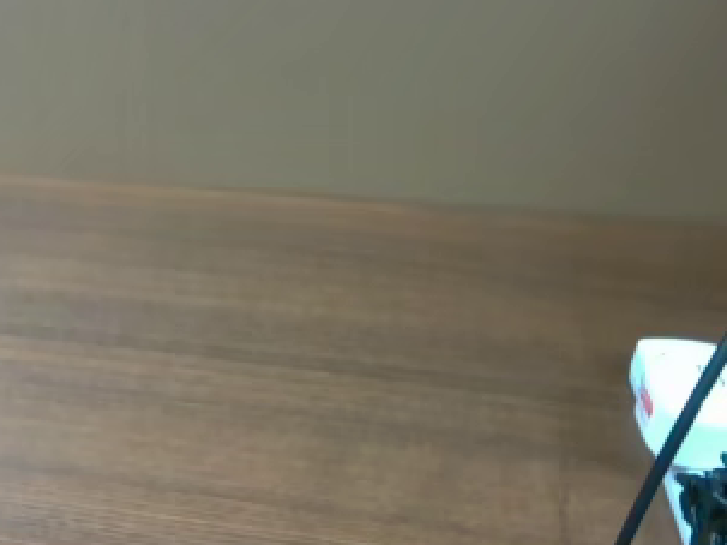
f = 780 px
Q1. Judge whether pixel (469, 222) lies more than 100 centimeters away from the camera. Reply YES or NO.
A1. NO

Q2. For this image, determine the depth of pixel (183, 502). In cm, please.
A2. 34.5

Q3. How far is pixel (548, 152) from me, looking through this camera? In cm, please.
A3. 61.9

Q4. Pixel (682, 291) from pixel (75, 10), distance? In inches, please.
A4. 19.5

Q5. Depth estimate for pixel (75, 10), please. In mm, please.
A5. 587

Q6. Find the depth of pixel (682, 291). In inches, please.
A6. 21.2

